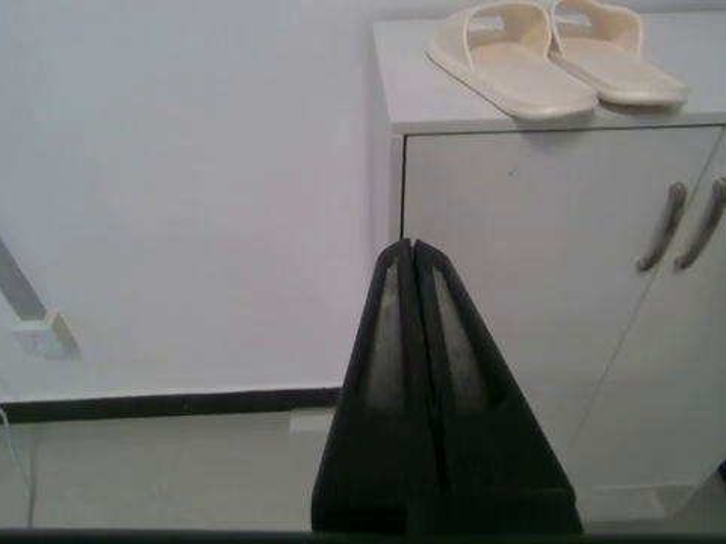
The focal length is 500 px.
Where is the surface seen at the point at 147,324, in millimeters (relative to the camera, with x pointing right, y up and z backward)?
(-324, -79, -738)

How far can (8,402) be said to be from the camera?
83.6cm

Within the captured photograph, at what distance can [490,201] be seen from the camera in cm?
33.9

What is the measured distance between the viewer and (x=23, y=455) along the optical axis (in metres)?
0.830

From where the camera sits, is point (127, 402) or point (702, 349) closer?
point (702, 349)

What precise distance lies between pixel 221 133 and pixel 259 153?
0.152 ft

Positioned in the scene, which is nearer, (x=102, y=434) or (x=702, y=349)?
(x=702, y=349)

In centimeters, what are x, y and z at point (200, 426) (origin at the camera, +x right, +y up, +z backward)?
(-28.9, -27.6, -86.8)

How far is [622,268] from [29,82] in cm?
59.9

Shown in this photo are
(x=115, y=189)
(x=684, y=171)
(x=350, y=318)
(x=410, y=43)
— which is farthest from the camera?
(x=350, y=318)

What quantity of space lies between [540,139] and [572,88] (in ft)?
0.119

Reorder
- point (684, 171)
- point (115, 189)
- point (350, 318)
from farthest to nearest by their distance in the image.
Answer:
point (350, 318), point (115, 189), point (684, 171)

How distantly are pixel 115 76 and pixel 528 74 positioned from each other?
41.7cm

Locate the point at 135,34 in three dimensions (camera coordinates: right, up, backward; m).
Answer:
(-0.225, 0.236, -0.487)

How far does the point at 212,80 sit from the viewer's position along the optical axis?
521 millimetres

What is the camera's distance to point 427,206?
0.335 m

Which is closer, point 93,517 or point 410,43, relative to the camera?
point 410,43

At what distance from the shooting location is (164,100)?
0.529 m

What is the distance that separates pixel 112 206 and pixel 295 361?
37.0cm

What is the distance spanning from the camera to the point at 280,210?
62.3 centimetres

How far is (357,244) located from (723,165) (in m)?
0.418

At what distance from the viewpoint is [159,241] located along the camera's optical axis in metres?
0.642

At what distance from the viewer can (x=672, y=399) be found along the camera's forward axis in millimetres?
531
